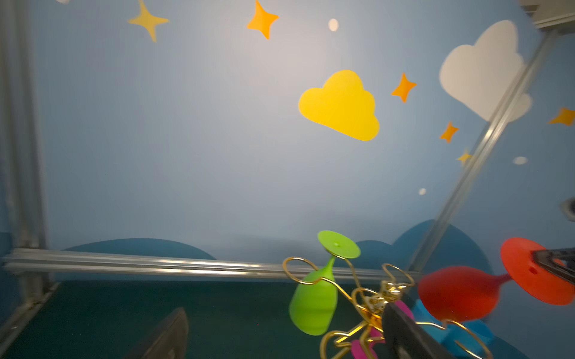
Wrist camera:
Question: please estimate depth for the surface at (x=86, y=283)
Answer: 45.6 cm, roughly.

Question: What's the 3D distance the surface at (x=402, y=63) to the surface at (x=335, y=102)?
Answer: ~19.8 cm

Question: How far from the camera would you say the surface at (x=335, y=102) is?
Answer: It's about 49.9 cm away.

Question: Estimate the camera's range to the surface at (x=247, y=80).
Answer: Looks like 42.6 cm.

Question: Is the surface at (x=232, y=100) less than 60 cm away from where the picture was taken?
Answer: Yep

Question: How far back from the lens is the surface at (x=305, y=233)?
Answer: 63.9 cm, roughly.

